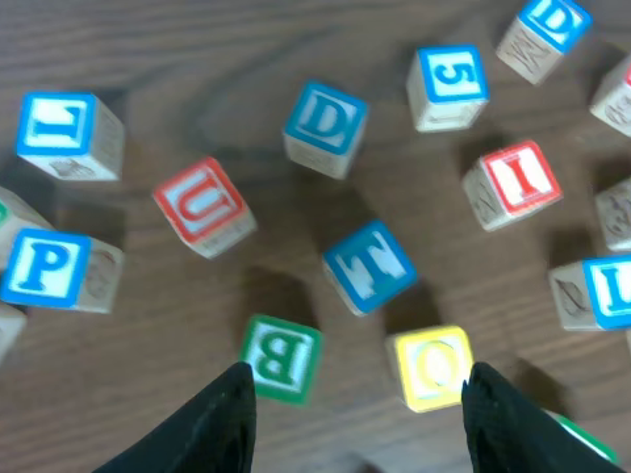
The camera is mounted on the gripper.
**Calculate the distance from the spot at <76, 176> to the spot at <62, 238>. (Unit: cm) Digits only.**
4.5

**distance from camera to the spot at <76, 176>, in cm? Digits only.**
21.4

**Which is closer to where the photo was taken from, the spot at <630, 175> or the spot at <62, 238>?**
spot at <62, 238>

